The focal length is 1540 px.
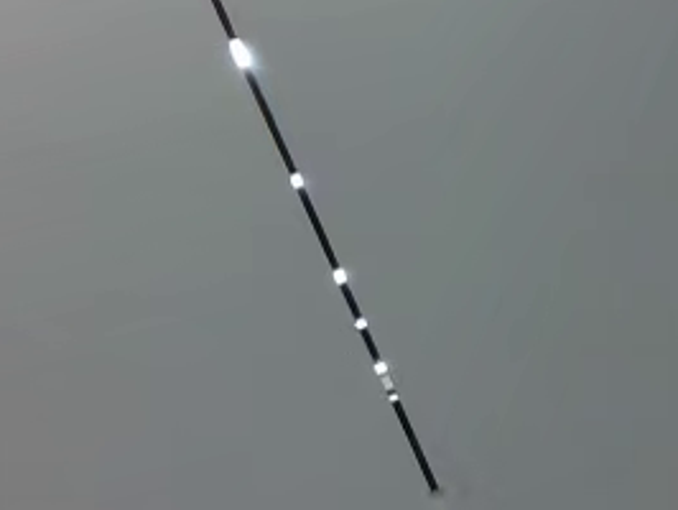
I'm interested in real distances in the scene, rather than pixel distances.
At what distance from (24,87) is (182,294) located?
0.491 feet

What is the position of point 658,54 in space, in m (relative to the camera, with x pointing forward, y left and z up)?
(0.881, -0.184, 0.116)

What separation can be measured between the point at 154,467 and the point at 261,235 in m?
0.14

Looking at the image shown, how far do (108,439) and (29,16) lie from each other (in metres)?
0.25

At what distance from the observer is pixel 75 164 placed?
34.69 inches

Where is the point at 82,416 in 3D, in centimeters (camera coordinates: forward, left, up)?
(85.9, 14.0, -8.9)

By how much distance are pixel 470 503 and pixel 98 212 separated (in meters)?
0.26

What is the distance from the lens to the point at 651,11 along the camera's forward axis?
88.5 cm

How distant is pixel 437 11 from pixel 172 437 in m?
0.29

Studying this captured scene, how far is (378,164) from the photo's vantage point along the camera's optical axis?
2.884 ft

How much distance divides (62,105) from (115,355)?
14.6cm

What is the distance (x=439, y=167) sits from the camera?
877 mm

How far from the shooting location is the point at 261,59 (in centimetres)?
89.0

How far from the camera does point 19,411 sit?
2.823 feet

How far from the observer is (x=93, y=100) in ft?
2.91

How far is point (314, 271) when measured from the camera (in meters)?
0.87

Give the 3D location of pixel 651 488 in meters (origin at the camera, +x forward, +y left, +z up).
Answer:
(0.841, -0.172, -0.129)

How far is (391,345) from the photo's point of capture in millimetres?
861
